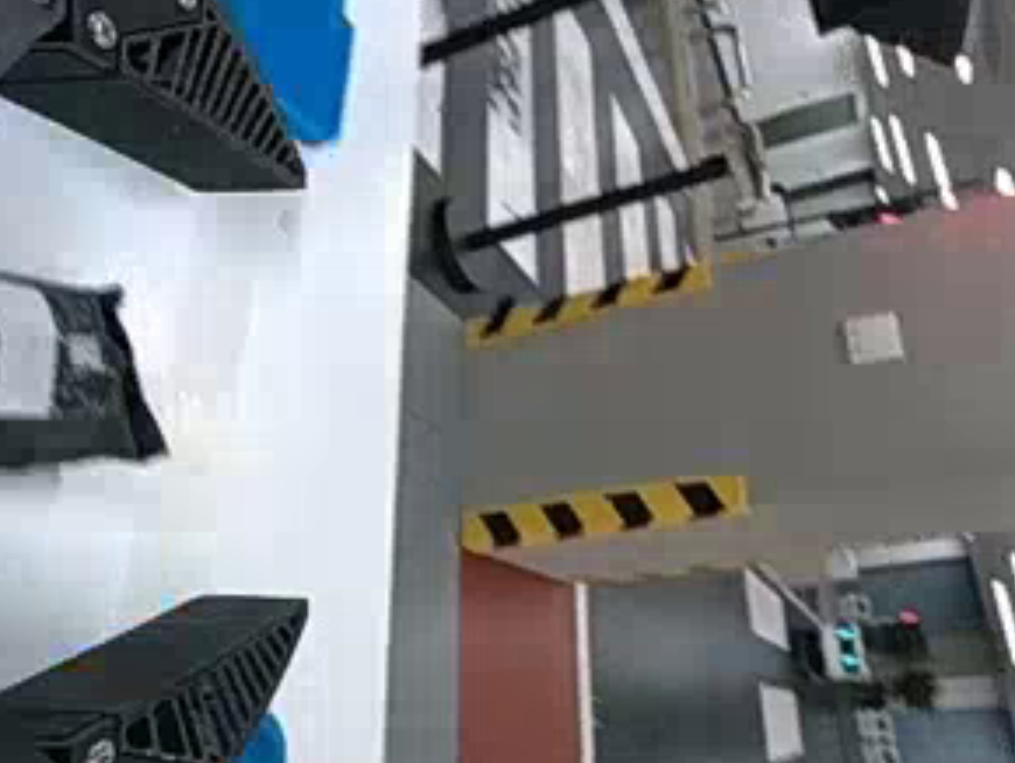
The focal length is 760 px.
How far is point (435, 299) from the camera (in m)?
2.31
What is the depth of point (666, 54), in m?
7.96
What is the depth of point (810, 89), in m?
9.75
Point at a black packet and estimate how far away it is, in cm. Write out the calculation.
Pixel: (43, 400)
Edges: (55, 285), (55, 463)
Span in the image = 463 - 285 = 178 px
True span: about 7.6 cm
Distance from the camera = focal length * true span / span in the image = 760 * 7.6 / 178 = 32.4 cm
